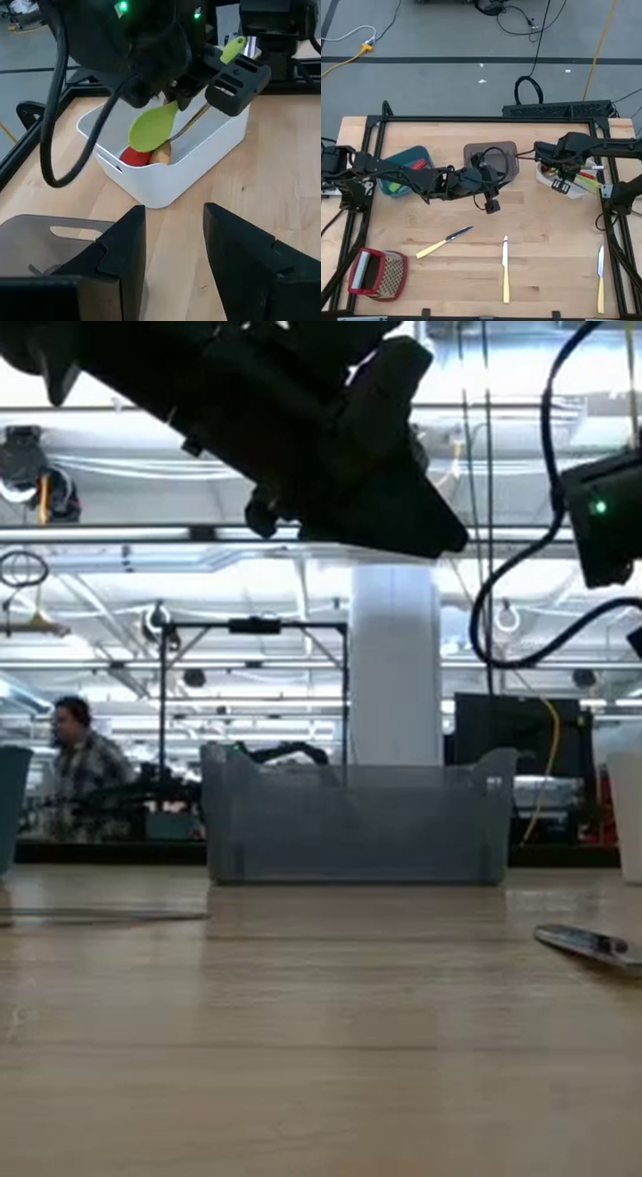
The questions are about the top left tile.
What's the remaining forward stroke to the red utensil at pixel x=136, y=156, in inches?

9.8 in

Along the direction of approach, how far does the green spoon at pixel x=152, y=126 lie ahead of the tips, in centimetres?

22.8 cm

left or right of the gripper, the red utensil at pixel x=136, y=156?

left

